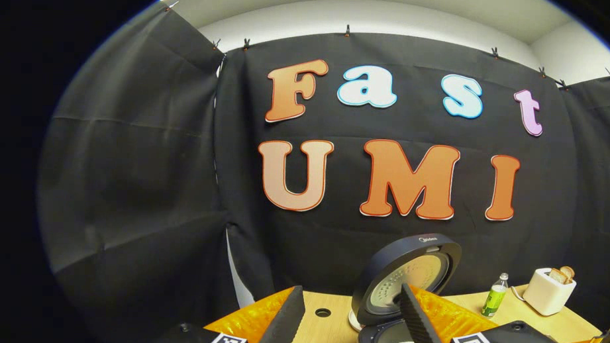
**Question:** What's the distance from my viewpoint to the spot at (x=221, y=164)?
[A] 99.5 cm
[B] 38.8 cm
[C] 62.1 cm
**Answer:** [A] 99.5 cm

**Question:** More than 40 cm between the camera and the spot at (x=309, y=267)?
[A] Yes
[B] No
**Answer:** [A] Yes

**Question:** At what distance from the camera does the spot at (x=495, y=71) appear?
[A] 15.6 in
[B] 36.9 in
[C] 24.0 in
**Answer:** [C] 24.0 in

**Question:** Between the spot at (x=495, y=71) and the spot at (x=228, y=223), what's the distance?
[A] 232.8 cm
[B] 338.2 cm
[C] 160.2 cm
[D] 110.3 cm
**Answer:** [C] 160.2 cm

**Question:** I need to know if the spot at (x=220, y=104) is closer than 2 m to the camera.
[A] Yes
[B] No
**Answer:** [A] Yes

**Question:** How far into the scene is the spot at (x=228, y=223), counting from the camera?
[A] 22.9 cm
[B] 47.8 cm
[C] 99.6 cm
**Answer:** [C] 99.6 cm

